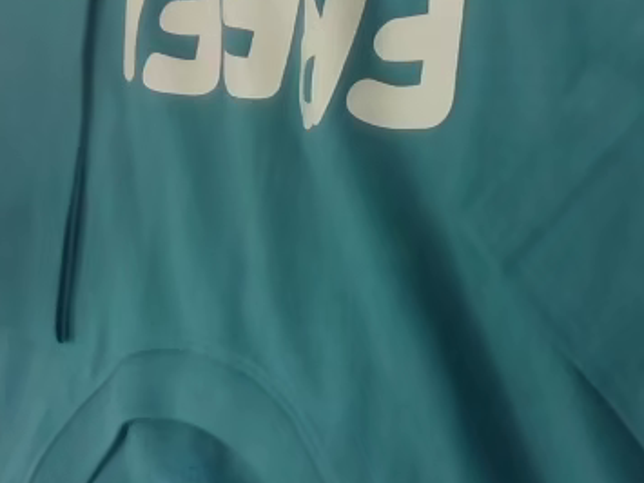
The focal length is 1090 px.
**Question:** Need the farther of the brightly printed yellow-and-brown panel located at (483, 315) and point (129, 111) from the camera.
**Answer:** The camera can't see the brightly printed yellow-and-brown panel from here.

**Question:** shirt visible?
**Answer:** Yes.

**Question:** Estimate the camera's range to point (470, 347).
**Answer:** 0.272 metres from the camera.

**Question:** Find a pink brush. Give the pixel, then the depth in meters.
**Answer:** I can't see the pink brush here.

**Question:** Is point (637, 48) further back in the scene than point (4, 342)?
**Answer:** No.

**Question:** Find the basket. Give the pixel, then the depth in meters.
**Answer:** The camera can't see the basket from here.

